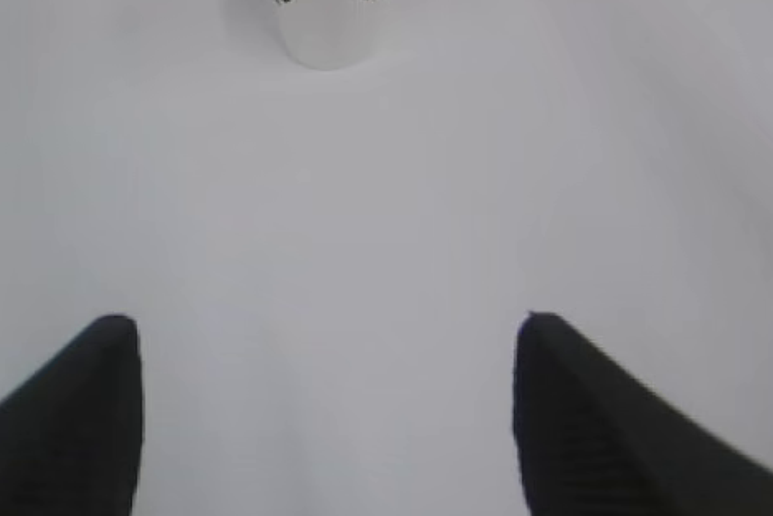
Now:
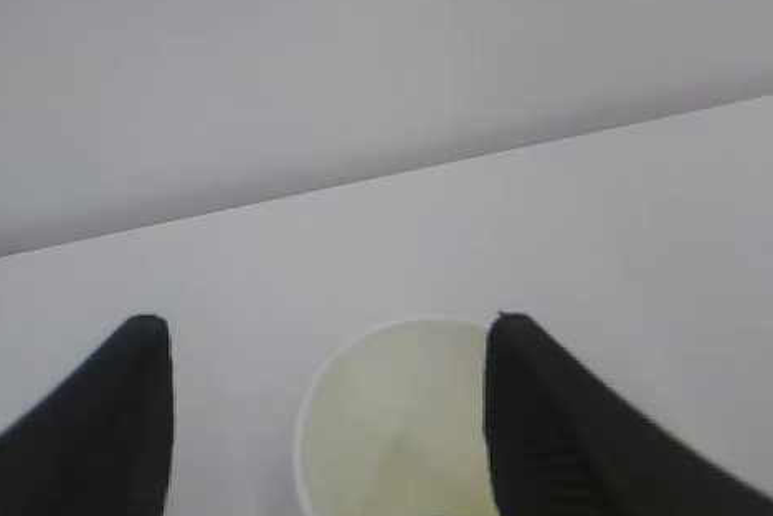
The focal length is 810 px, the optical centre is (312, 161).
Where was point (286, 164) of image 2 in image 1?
out of view
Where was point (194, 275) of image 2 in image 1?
out of view
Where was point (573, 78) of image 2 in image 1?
out of view
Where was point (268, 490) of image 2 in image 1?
out of view
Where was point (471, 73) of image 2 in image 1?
out of view
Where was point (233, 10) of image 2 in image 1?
out of view
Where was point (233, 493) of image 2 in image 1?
out of view
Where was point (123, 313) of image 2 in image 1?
out of view
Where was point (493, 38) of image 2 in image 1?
out of view
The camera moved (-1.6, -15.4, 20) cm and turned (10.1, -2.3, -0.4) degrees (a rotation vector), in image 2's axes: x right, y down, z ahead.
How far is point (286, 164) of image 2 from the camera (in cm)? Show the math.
Match in image 1: out of view, so can't triangulate
Depth ≈ 48.2 cm
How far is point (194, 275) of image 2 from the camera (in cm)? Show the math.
Match in image 1: out of view, so can't triangulate
Depth ≈ 43.7 cm
